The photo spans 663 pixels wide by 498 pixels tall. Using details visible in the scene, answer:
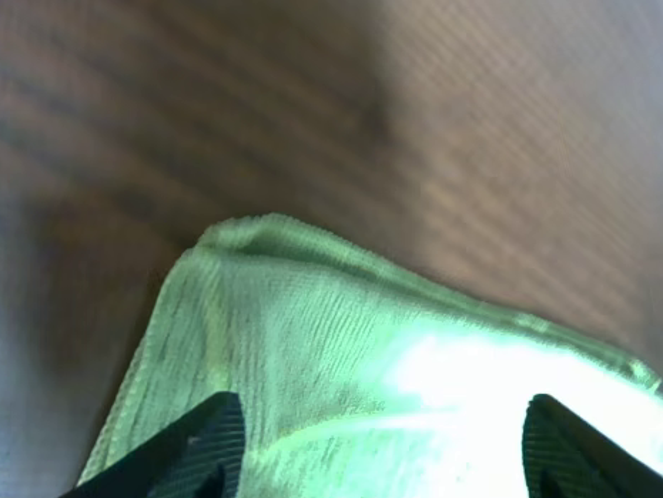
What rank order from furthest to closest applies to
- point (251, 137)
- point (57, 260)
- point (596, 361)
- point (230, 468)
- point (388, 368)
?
point (596, 361) > point (388, 368) > point (251, 137) > point (57, 260) > point (230, 468)

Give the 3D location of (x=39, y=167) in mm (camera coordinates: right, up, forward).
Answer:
(-68, 19, 116)

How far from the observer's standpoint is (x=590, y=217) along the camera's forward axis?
242mm

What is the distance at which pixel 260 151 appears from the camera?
14.2 centimetres

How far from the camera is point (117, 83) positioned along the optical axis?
0.399 ft

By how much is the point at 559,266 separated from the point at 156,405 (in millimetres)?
197

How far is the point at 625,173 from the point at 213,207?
0.790ft

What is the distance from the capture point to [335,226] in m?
0.159

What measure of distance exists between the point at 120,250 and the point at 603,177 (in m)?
0.242

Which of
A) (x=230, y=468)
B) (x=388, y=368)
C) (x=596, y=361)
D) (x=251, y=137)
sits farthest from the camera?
(x=596, y=361)

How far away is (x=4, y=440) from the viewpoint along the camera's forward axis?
0.118 m

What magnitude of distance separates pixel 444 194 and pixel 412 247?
26 millimetres

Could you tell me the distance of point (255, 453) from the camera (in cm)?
14.7

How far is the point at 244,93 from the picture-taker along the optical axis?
0.453 ft

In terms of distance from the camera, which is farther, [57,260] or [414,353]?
[414,353]

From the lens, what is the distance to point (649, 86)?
26.0 cm

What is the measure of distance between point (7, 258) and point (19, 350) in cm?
2.2

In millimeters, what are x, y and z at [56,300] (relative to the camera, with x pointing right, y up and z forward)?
(-67, -13, 120)

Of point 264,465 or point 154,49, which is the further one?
point 264,465

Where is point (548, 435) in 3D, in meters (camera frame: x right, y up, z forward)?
(0.038, -0.033, 0.077)

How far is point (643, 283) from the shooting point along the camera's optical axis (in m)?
0.284

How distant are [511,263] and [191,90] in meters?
0.154

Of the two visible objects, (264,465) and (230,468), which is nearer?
(230,468)
